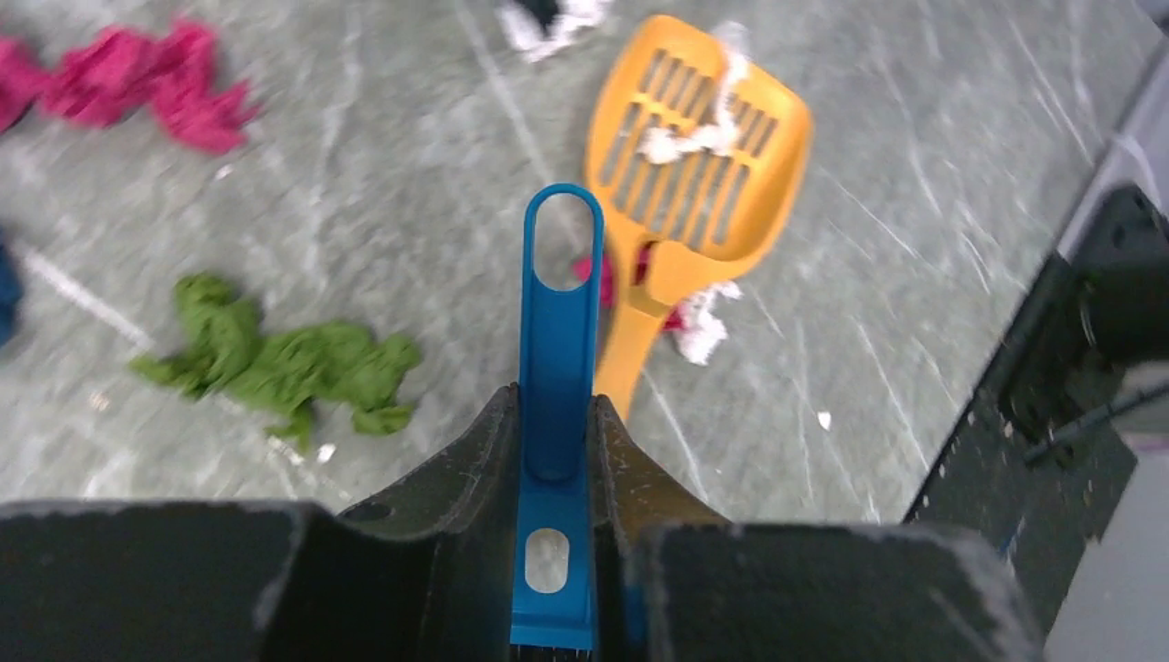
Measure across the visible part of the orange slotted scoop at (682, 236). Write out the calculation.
Actual size ~ 8.7 cm
Edge pixels: (585, 171), (740, 275)
Apparent size = sqrt((740 - 585)**2 + (275 - 171)**2) = 187 px
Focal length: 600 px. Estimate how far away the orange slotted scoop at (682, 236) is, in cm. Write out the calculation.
Depth = focal length * actual size / apparent size = 600 * 8.7 / 187 = 27.9 cm
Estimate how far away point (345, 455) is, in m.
0.242
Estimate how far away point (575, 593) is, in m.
0.158
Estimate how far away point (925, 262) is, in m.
0.348
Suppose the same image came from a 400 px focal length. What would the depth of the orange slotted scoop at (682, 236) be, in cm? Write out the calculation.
Depth = focal length * actual size / apparent size = 400 * 8.7 / 187 = 18.6 cm
